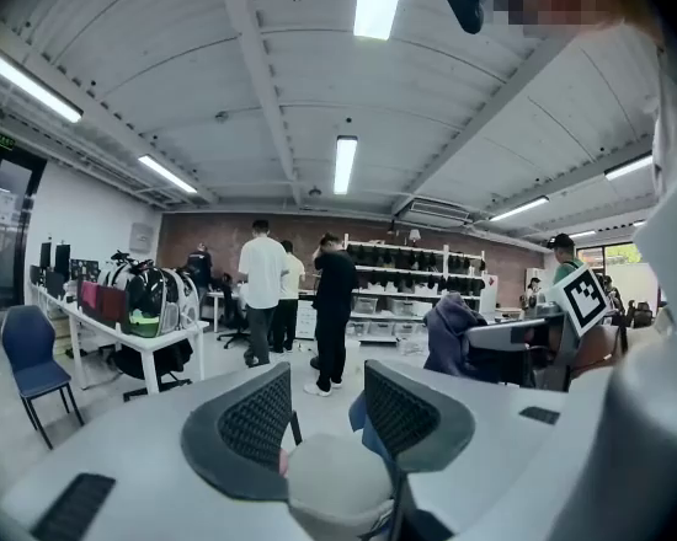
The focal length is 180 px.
> closest to cam between pixel (414, 357) and pixel (243, 207)?
Pixel (414, 357).
> closest to cam between pixel (314, 171) and pixel (305, 108)?
Pixel (305, 108).
> closest to cam between pixel (412, 134) and pixel (464, 287)?
Pixel (412, 134).
> If I'm looking through this camera, how far away is pixel (259, 310)?
192 cm.
> Straight-line distance, pixel (259, 310) to pixel (305, 108)?
226 cm.
> What's the 3D distance pixel (464, 287) to pixel (243, 207)?
503 cm.
